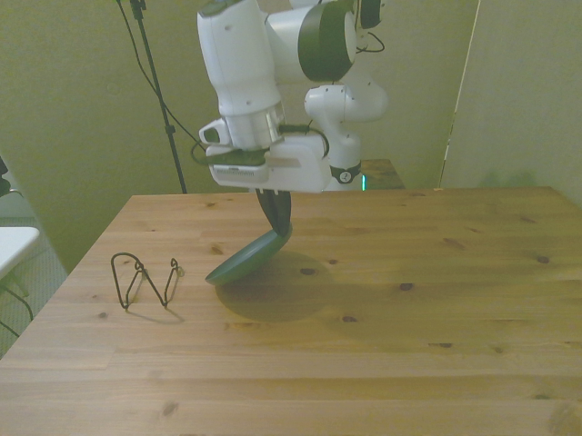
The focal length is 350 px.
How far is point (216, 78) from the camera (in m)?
0.436
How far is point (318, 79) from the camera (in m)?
0.484
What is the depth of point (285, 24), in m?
0.459
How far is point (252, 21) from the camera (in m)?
0.410
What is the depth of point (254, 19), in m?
0.412
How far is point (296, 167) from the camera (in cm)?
48.9
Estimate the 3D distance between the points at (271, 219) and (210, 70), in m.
0.247
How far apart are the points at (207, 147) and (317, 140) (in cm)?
17.8
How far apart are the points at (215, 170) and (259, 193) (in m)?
0.082
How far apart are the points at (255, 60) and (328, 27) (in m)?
0.101
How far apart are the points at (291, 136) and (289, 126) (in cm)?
1.4
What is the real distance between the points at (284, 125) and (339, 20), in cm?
14.7
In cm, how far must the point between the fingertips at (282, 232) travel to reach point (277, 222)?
3.2
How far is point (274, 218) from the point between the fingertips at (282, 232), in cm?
3.5
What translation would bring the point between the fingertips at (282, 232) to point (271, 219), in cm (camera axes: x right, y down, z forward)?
-1.8, -2.2, -2.2
